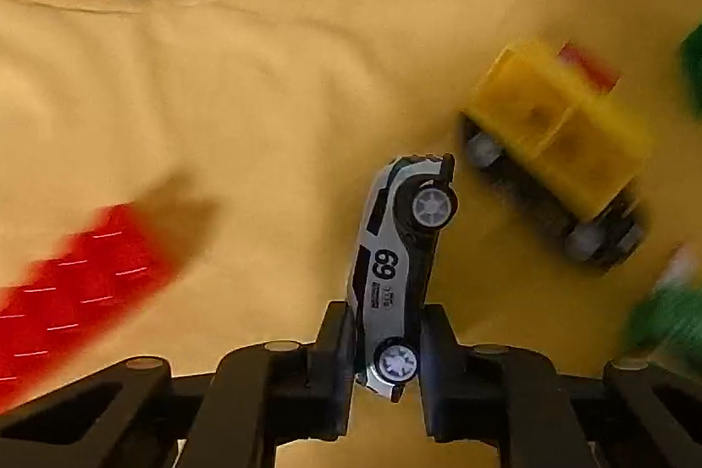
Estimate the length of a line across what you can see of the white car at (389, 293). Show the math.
Real size ~ 5.3 cm
Edge pixels: (367, 388), (423, 156)
Apparent size = sqrt((423 - 367)**2 + (388 - 156)**2) = 239 px
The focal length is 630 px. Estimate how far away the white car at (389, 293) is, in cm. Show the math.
Depth = focal length * real size / apparent size = 630 * 5.3 / 239 = 14.0 cm
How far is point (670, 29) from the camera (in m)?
0.22
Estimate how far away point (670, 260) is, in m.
0.19
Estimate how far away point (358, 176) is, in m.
0.19
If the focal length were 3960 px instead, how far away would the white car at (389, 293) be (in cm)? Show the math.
Depth = focal length * real size / apparent size = 3960 * 5.3 / 239 = 87.8 cm
